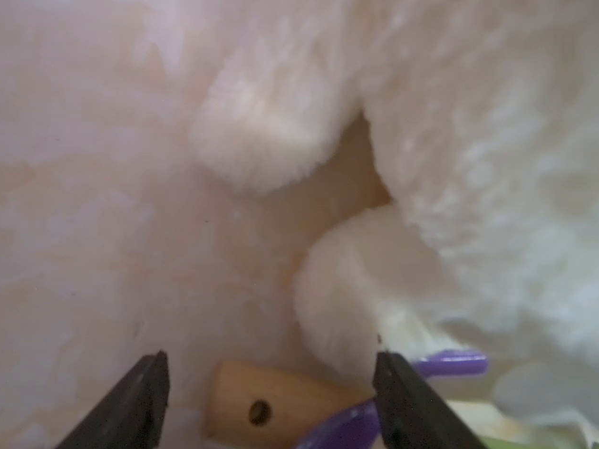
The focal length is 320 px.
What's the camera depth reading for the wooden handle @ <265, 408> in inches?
4 in
